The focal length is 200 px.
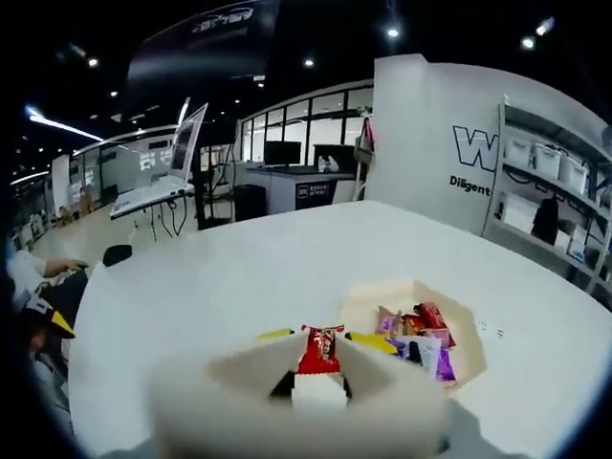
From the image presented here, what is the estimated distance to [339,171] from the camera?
233.2cm

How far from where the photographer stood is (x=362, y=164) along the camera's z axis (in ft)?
7.88

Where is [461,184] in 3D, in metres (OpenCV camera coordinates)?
(1.672, -0.669, 1.838)

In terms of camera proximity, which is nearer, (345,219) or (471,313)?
(471,313)

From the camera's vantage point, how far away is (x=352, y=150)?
2.63 m

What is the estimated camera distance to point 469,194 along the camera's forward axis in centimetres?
179.0

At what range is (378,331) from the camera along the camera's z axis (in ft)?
0.72

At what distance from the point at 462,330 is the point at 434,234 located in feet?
1.56

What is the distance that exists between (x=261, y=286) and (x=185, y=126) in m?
0.62

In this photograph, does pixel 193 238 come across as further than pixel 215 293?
Yes

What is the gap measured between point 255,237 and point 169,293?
26.6 centimetres

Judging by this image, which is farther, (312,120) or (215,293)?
(312,120)

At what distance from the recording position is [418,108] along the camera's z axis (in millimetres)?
1733

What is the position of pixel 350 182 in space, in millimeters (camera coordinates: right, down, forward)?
(408, -736, 2400)

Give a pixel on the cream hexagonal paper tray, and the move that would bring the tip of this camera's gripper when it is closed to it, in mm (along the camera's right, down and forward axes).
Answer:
(459,330), offset (190, 71, 85)

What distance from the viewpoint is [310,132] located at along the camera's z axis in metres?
3.82

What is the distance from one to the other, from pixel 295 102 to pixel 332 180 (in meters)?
3.12

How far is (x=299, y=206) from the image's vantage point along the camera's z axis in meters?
2.13
